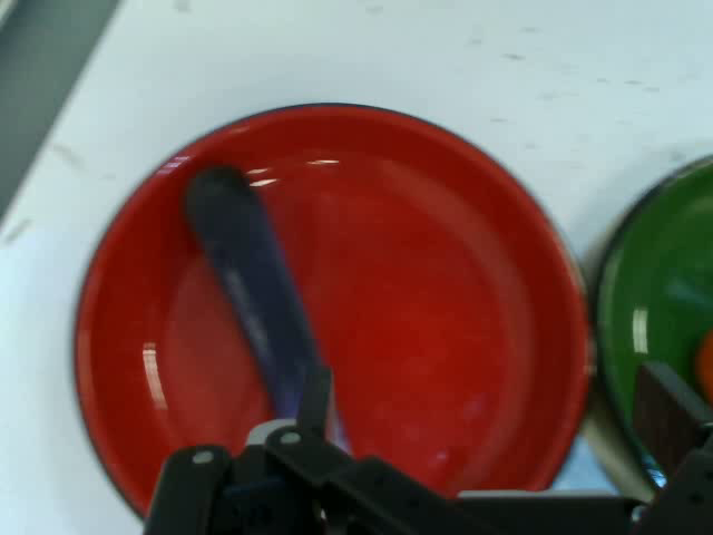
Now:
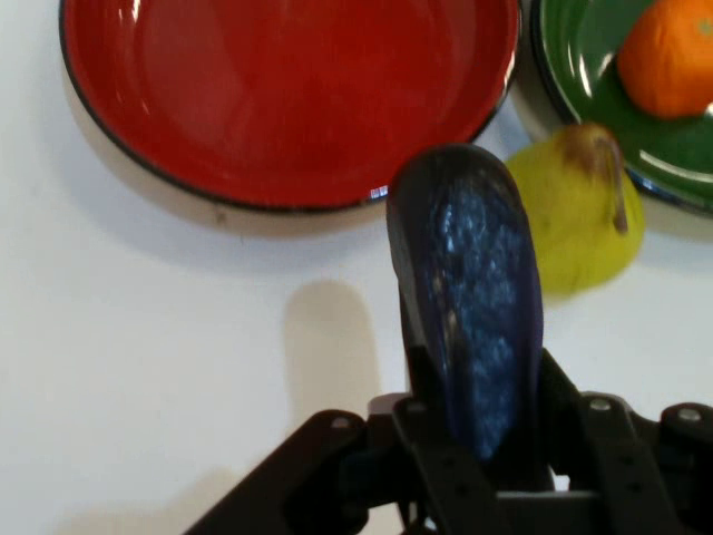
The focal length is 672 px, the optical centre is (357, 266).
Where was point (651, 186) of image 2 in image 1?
out of view
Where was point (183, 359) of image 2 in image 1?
out of view
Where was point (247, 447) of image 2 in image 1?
out of view
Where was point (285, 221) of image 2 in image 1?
out of view
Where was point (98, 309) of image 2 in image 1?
out of view
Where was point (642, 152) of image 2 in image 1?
out of view
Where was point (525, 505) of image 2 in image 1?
on the gripper
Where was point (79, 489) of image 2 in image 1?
out of view
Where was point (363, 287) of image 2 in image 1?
out of view
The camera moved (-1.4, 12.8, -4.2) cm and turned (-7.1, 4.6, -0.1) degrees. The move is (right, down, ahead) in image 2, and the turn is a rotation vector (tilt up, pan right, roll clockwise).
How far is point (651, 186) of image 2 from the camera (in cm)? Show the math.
Same point in image 1: out of view, so can't triangulate
Depth ~ 35.8 cm
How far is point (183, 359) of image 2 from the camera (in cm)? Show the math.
Same point in image 1: out of view, so can't triangulate
Depth ~ 34.1 cm
